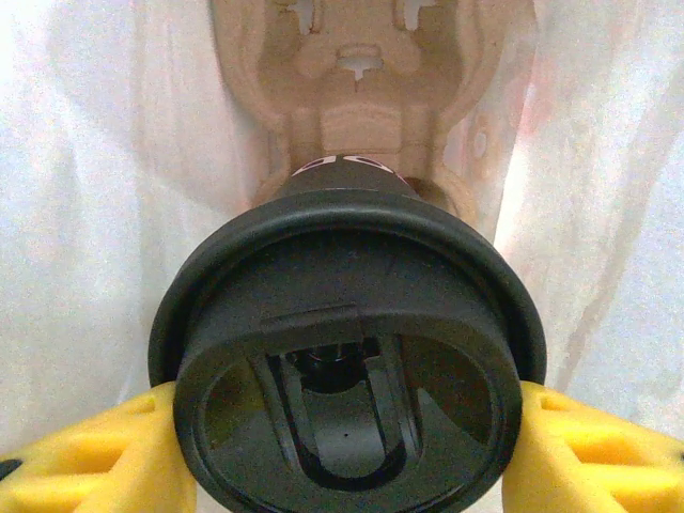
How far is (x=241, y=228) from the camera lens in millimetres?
77

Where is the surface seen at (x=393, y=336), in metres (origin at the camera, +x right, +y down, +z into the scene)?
(0.009, 0.013, 0.071)

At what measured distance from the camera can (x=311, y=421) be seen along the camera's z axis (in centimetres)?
7.9

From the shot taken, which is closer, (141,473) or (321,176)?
(141,473)

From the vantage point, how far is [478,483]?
0.085m

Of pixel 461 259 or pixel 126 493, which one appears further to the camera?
pixel 461 259

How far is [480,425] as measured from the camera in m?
0.079

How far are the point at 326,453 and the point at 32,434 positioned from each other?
9.74 inches

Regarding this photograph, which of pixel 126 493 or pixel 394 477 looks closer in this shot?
pixel 126 493

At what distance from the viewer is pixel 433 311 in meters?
0.068

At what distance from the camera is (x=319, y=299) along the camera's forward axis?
2.69 inches

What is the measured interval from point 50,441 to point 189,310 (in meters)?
0.031

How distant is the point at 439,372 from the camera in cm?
7.5

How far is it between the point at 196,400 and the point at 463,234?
0.057 meters

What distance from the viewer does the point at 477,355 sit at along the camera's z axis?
2.81 inches

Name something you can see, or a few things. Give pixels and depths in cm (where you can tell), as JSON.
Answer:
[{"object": "brown cardboard cup carrier", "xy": [358, 63]}, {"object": "takeout coffee", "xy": [347, 352], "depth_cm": 7.8}]

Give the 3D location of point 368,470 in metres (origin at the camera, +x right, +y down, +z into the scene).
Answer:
(0.005, 0.043, 0.083)

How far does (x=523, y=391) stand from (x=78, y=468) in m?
0.084
